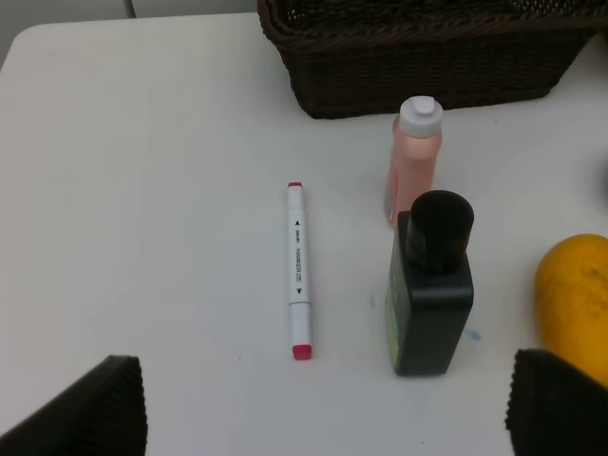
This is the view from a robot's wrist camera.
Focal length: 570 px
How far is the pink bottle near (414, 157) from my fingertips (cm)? 28.3
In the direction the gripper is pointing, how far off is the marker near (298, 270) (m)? 0.269
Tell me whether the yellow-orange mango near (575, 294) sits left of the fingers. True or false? False.
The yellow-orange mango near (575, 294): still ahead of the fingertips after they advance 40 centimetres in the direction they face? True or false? False.
